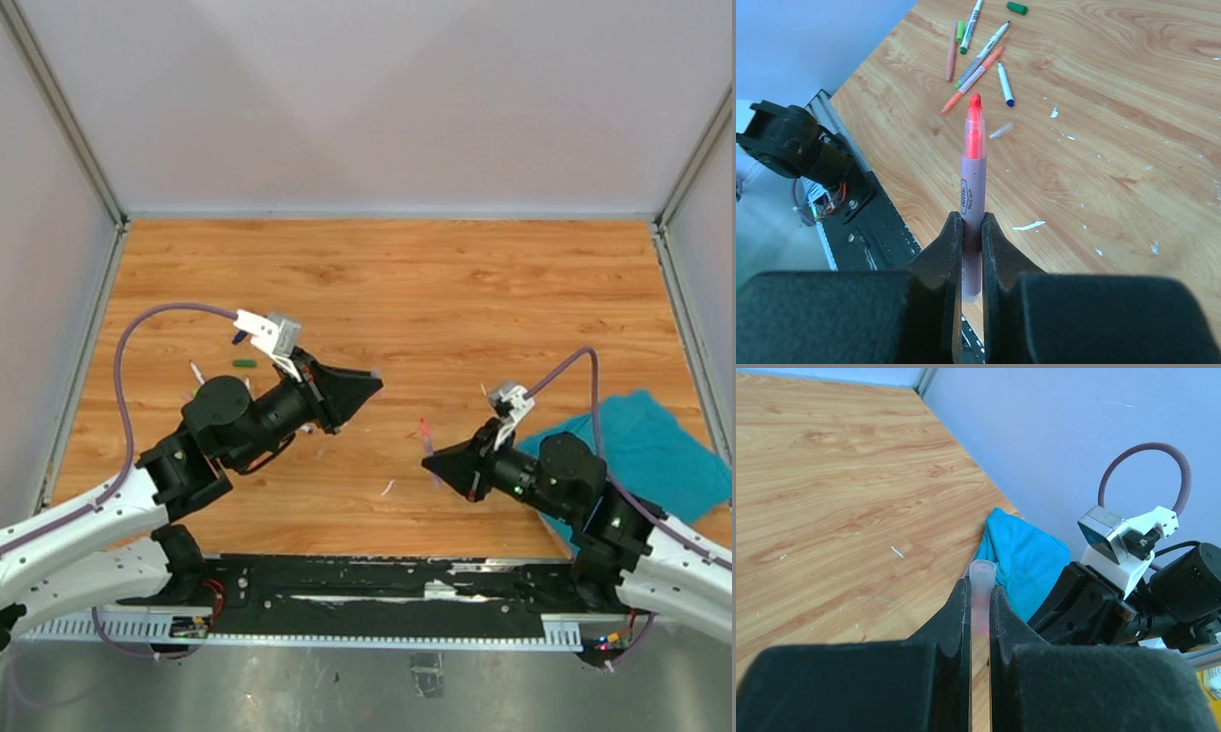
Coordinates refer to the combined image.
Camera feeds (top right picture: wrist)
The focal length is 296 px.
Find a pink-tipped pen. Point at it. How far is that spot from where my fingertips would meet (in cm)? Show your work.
Where the fingertips would meet: at (963, 218), depth ≈ 14.9 cm
Pink-tipped pen: at (972, 170), depth ≈ 12.2 cm
Ahead = object depth − fingertip depth = 12.2 − 14.9 = -2.7 cm
Right of the fingertips ≈ 0.5 cm
Down from the fingertips ≈ -2.4 cm
Total distance = √(ahead² + right² + down²) = √((-2.7)² + 0.5² + (-2.4)²) = 3.6 cm
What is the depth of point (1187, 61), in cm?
29.2
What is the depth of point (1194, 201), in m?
0.240
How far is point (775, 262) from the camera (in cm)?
48.9
